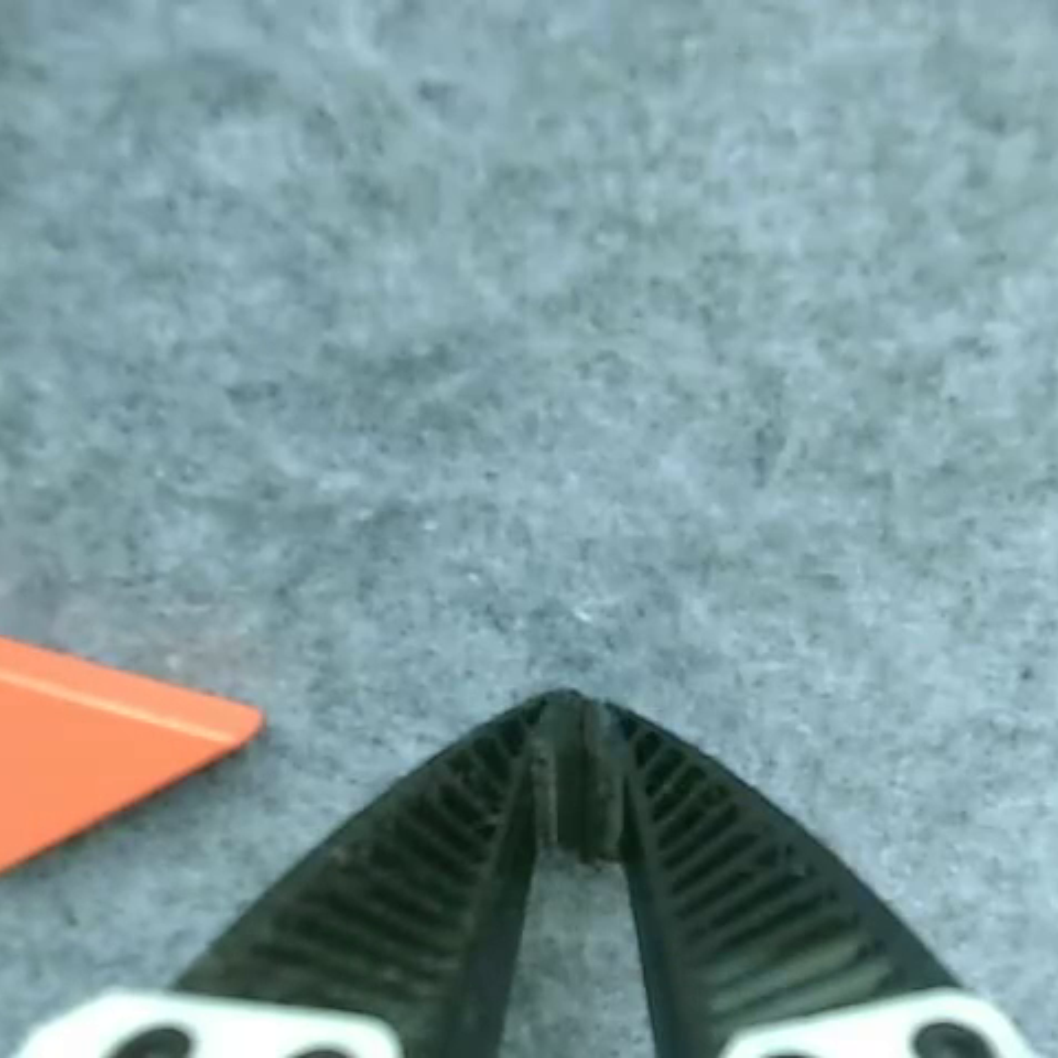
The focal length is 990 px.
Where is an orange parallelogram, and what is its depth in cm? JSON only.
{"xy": [42, 739], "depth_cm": 10.7}
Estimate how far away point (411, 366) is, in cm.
10.9
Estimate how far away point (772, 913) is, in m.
0.086
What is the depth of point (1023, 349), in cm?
10.9
